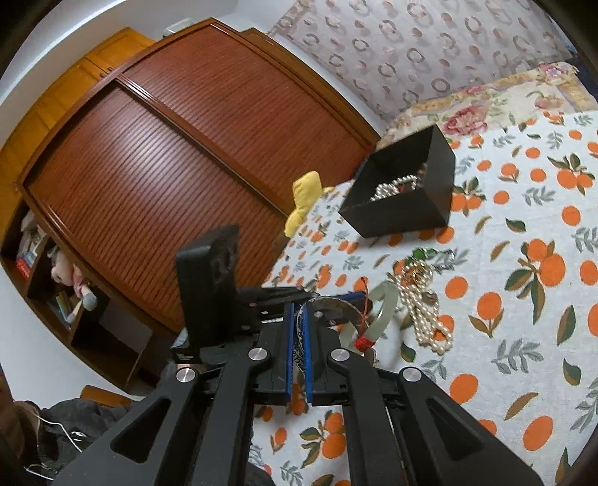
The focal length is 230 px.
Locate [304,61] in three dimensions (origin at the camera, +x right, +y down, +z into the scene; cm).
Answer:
(6.4, -190.7, 171.6)

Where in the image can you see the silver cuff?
(335, 303)

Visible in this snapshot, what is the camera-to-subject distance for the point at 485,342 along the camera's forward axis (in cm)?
10.9

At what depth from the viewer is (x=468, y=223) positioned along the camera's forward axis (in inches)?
6.93

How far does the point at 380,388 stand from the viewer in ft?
0.215

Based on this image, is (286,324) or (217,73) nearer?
(286,324)

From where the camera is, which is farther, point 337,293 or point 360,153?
point 360,153

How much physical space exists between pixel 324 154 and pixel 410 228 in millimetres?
1026

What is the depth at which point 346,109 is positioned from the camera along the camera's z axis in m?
1.882

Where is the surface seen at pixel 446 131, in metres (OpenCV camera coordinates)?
(0.668, -0.544, 0.771)

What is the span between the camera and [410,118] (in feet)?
3.389

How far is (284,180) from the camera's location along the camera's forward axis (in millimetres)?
1022

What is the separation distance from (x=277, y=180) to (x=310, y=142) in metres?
0.301

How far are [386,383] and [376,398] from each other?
1.5 cm

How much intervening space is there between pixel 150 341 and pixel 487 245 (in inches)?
45.18

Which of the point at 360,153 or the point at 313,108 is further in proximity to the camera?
the point at 360,153

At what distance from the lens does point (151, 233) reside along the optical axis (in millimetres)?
793

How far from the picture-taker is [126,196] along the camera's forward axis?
0.738 metres
